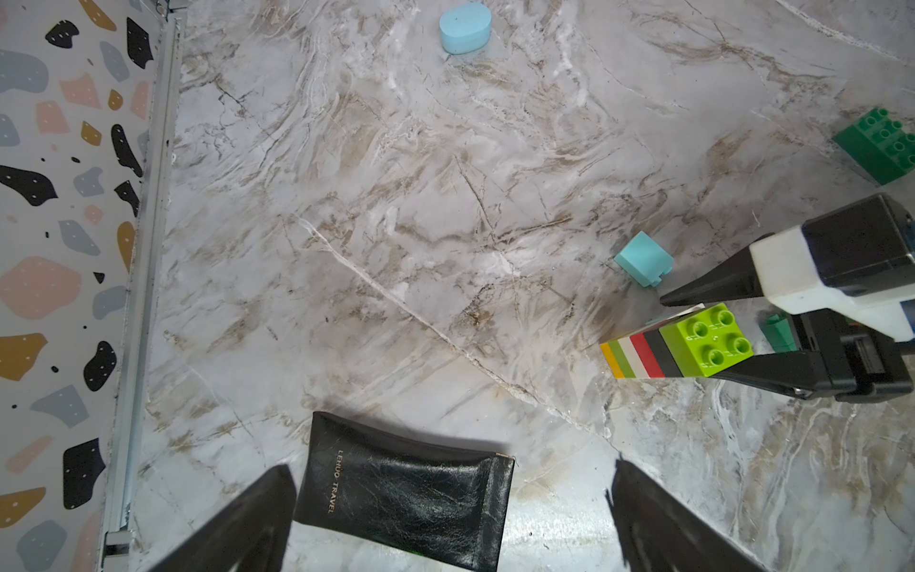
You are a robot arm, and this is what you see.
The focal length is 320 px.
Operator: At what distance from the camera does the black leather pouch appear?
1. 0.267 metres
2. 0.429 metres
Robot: 1
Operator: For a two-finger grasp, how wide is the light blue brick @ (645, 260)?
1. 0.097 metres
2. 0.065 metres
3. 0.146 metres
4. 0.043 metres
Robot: 4
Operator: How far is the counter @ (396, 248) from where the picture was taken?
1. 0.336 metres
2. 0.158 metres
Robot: 1
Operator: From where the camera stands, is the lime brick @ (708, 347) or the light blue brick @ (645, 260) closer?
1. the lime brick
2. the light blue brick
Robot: 1
